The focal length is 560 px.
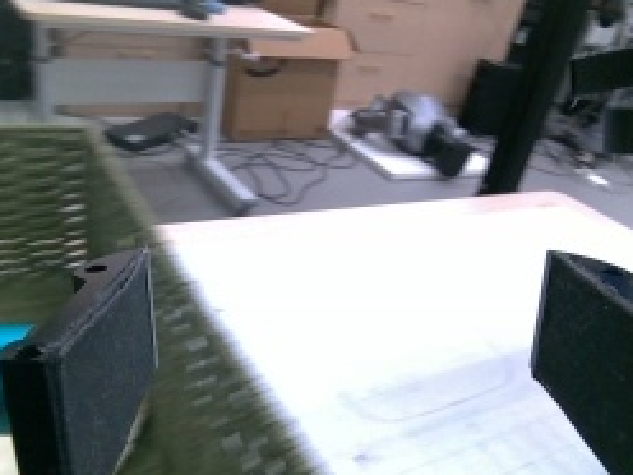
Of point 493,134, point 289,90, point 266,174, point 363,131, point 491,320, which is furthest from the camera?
point 493,134

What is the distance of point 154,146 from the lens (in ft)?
7.587

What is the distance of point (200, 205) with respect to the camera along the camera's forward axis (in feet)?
6.372

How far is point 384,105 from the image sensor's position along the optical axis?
280.5 centimetres

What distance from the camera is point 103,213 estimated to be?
1.091ft

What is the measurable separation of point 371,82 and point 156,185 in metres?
1.613

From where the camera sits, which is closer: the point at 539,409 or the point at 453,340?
the point at 539,409

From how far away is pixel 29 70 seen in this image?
8.124 feet

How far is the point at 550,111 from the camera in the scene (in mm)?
1519

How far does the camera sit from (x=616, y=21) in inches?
135.87

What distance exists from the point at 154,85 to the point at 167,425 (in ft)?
6.007

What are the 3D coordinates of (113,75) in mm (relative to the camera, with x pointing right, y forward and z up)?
(-676, 1827, 538)

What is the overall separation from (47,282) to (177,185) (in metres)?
1.715

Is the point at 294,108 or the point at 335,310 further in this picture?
the point at 294,108

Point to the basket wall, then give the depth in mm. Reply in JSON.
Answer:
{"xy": [197, 374], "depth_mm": 222}

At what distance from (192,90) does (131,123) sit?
1.751 feet

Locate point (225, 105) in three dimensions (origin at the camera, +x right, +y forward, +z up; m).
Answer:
(-0.415, 2.523, 0.595)

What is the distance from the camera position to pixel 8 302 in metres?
0.359
